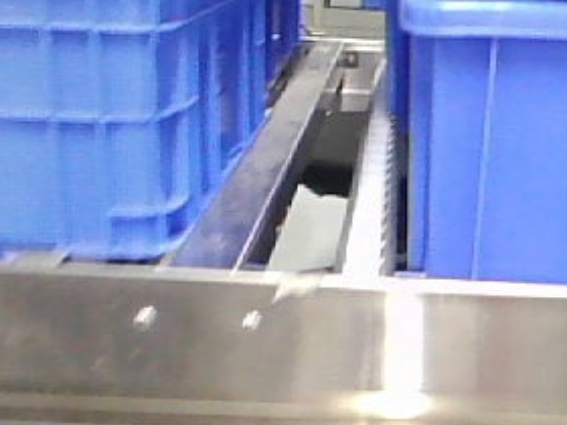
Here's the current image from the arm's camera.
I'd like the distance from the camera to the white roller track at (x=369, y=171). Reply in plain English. Depth: 29.6 inches.
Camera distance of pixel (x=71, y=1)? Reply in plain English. Estimated at 21.4 inches.
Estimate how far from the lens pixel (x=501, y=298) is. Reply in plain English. Its depth is about 19.8 inches.
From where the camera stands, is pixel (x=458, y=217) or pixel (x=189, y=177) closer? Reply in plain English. Closer: pixel (x=458, y=217)
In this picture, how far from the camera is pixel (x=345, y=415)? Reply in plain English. Pixel (x=345, y=415) sits about 21.1 inches away.
